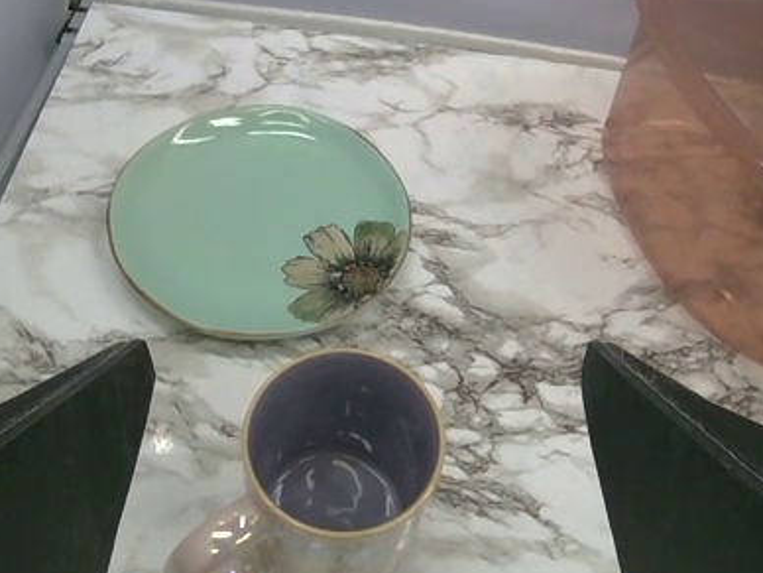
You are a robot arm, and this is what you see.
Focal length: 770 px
Operator: Would lifting the mint-green plate seen at 260,221 straight up in the picture leave it on the left side of the image?
Robot: Yes.
Operator: Compared with the spot now at the image centre, does the mint-green plate seen at 260,221 slip out of the picture later or earlier when the camera turns left?
Robot: Later.
